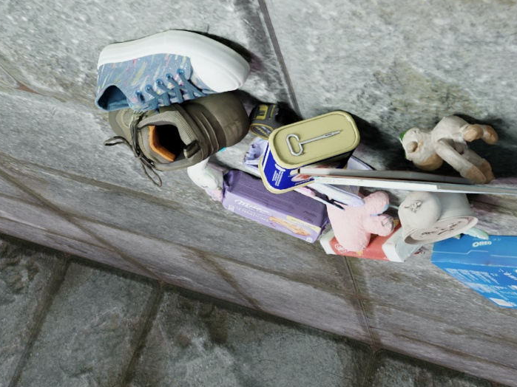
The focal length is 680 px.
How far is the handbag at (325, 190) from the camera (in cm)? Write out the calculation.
Edge pixels: (243, 164), (357, 188)
Actual span ≈ 16.7 cm
Span in pixels = √((357 - 243)² + (188 - 164)²) = 116 px
Distance = focal length × actual span / span in pixels = 680 × 16.7 / 116 = 97.9 cm
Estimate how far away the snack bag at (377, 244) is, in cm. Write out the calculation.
Edge pixels: (319, 238), (421, 247)
Actual span ≈ 17.0 cm
Span in pixels = √((421 - 319)² + (247 - 238)²) = 102 px
Distance = focal length × actual span / span in pixels = 680 × 17.0 / 102 = 113.3 cm
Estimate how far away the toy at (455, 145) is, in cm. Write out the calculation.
Edge pixels: (401, 144), (491, 167)
Actual span ≈ 10.0 cm
Span in pixels = √((491 - 401)² + (167 - 144)²) = 93 px
Distance = focal length × actual span / span in pixels = 680 × 10.0 / 93 = 73.1 cm
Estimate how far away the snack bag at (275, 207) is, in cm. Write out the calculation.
Edge pixels: (224, 187), (326, 226)
Actual span ≈ 19.3 cm
Span in pixels = √((326 - 224)² + (226 - 187)²) = 109 px
Distance = focal length × actual span / span in pixels = 680 × 19.3 / 109 = 120.4 cm
